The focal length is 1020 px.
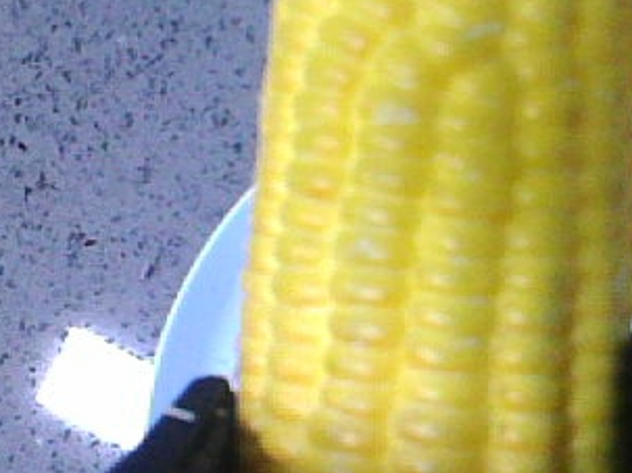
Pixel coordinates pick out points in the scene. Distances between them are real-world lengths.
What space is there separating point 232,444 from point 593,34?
2.17 inches

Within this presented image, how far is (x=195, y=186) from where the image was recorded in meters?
0.279

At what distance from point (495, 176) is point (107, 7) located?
21.2 cm

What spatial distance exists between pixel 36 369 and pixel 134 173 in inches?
2.25

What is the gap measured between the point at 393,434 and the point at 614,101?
41 millimetres

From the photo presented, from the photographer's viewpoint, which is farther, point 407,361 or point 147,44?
point 147,44

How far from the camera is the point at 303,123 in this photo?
0.106 metres

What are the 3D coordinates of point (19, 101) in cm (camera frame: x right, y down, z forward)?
(-8.1, -3.8, 29.2)

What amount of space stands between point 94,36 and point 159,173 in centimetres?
4.4

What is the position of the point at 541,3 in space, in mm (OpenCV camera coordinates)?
(22, -23, 100)

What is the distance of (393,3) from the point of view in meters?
0.101

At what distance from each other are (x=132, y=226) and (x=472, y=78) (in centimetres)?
19.4

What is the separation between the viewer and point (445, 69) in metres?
0.099

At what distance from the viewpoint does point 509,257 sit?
0.100 m

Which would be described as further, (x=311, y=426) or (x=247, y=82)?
(x=247, y=82)

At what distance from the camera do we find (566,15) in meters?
0.101

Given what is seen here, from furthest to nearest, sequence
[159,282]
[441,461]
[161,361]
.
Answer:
1. [159,282]
2. [161,361]
3. [441,461]

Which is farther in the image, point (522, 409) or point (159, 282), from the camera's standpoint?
point (159, 282)

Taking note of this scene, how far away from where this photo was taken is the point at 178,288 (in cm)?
27.7

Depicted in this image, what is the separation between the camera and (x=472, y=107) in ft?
0.326

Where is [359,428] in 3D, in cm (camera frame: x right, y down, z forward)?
(0.4, 1.8, 10.1)

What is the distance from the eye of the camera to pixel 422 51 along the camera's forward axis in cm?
10.0

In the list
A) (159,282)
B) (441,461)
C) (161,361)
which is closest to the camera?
(441,461)
